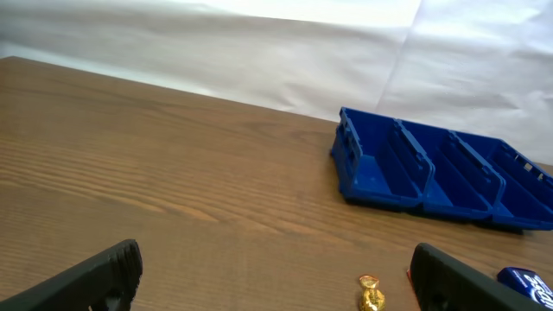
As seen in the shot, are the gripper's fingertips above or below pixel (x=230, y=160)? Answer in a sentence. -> In the shot, the gripper's fingertips are below pixel (x=230, y=160).
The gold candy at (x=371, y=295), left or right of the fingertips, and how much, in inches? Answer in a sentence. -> The lateral move that lines the hand up with the gold candy at (x=371, y=295) is 3 inches to the right.
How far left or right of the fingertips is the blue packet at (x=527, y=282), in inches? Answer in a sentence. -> With respect to the gripper tips, the lateral displacement of the blue packet at (x=527, y=282) is 10 inches to the right.
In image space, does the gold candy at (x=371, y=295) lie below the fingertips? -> Yes.
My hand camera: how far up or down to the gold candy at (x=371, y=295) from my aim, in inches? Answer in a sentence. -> Relative to where the jaws point in the wrist view, the gold candy at (x=371, y=295) is 6 inches down.
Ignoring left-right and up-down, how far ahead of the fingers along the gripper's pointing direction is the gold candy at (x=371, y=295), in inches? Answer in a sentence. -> For the fingertips to be even with the gold candy at (x=371, y=295), the arm must advance 4 inches.
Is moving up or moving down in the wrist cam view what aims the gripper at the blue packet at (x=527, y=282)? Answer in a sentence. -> To be aimed dead at the blue packet at (x=527, y=282), I should move in my camera view down.
